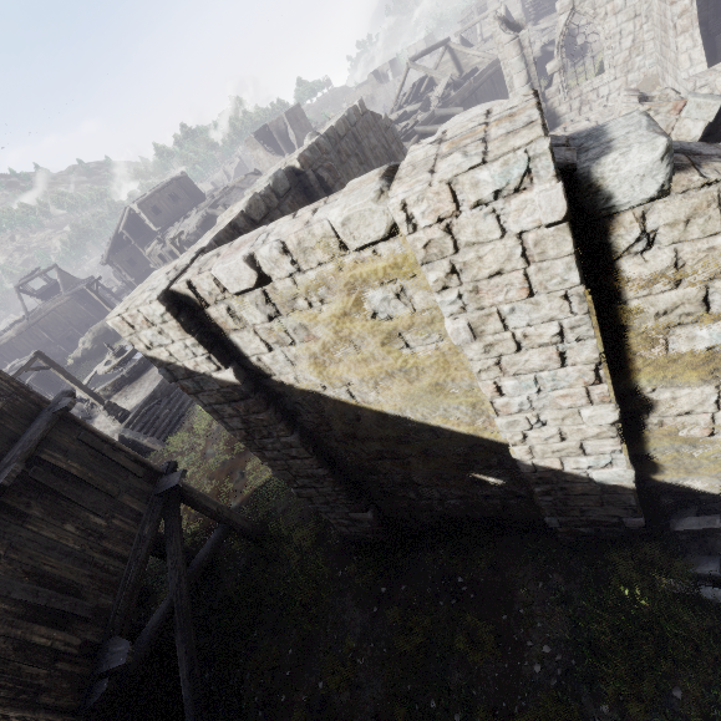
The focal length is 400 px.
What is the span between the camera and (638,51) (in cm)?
1613

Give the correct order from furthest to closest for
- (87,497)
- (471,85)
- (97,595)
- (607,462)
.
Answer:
(471,85), (87,497), (97,595), (607,462)

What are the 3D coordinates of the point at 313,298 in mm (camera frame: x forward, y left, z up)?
(4804, 566, 762)

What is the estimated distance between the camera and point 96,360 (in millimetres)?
39013

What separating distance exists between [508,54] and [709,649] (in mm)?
20980

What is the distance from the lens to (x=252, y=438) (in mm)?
7229

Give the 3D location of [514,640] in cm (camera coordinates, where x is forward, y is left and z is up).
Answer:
(645, -248, -446)

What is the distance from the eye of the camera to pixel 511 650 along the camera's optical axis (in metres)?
6.39

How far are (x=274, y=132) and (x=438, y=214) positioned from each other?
5756 centimetres

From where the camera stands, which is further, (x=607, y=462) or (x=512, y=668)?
(x=512, y=668)

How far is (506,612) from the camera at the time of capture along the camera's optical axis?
680 centimetres

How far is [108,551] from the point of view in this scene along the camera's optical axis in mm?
7683

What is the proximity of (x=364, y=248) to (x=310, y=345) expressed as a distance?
174 centimetres

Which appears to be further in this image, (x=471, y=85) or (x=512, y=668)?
(x=471, y=85)

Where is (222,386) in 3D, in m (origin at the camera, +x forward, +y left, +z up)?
(6.23, 2.12, -0.39)

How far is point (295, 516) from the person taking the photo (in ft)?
39.8

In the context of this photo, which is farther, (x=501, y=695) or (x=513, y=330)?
(x=501, y=695)

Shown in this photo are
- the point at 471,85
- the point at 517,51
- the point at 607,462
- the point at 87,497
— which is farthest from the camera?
the point at 471,85

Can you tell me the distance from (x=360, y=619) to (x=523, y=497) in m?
4.49

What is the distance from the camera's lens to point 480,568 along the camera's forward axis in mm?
7537

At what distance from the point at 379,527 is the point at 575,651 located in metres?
3.97

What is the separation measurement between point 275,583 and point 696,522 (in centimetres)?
869

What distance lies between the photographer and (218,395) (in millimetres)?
6457
